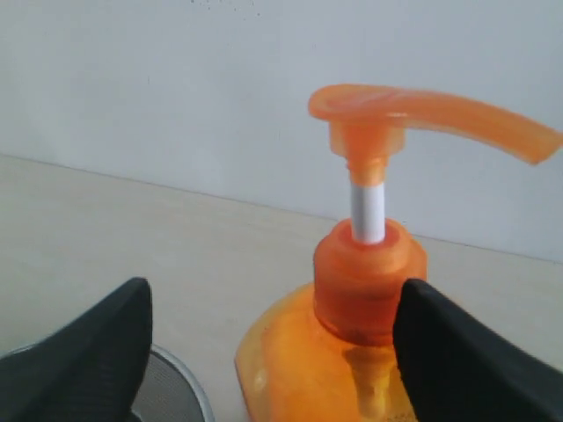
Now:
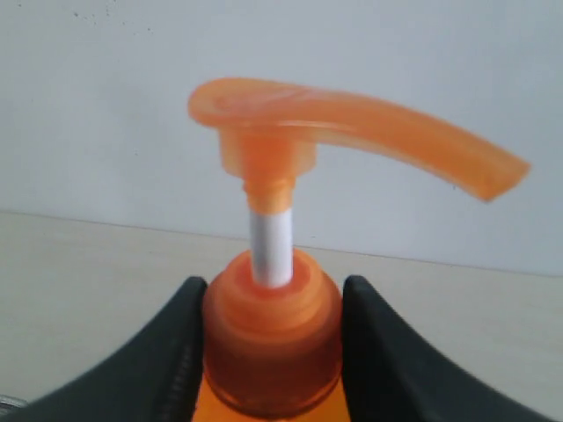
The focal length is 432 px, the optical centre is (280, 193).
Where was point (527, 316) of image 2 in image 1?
out of view
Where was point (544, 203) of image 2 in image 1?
out of view
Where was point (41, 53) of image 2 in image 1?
[155, 38]
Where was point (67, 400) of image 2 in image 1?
on the gripper
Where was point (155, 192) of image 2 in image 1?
[247, 171]
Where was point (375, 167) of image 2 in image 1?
[469, 158]
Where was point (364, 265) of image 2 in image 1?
[449, 255]
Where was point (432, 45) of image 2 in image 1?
[545, 35]
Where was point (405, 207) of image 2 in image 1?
[498, 201]
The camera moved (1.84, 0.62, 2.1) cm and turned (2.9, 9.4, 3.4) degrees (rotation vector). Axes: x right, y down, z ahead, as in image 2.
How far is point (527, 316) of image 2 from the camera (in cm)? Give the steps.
Match in image 1: out of view, so can't triangulate
Depth by eye ≈ 43.8 cm
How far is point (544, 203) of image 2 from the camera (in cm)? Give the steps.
Match in image 1: out of view, so can't triangulate
Depth by eye ≈ 45.2 cm
